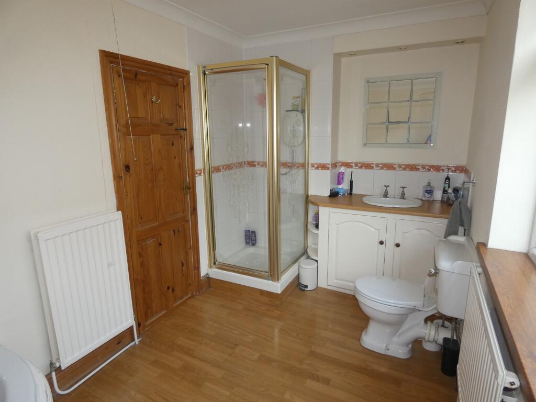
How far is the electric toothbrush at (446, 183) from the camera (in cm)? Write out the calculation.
Opposite edges: (449, 169), (444, 201)
Real size across the view ≈ 30.1 cm
Size in pixels = √((449 - 444)² + (201 - 169)²) = 32 px
Focal length ≈ 310 px
Depth = focal length × real size / size in pixels = 310 × 30.1 / 32 = 291.6 cm
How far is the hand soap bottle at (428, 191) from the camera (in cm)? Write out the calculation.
Opposite edges: (429, 181), (427, 200)
Real size across the view ≈ 17.6 cm
Size in pixels = √((429 - 427)² + (200 - 181)²) = 19 px
Depth = focal length × real size / size in pixels = 310 × 17.6 / 19 = 287.2 cm
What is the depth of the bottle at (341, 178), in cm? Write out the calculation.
Opposite edges: (341, 167), (340, 187)
Real size across the view ≈ 21.6 cm
Size in pixels = √((341 - 340)² + (187 - 167)²) = 20 px
Depth = focal length × real size / size in pixels = 310 × 21.6 / 20 = 334.8 cm
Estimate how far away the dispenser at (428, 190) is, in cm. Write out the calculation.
Opposite edges: (429, 181), (427, 200)
Real size across the view ≈ 17.9 cm
Size in pixels = √((429 - 427)² + (200 - 181)²) = 19 px
Depth = focal length × real size / size in pixels = 310 × 17.9 / 19 = 292.1 cm
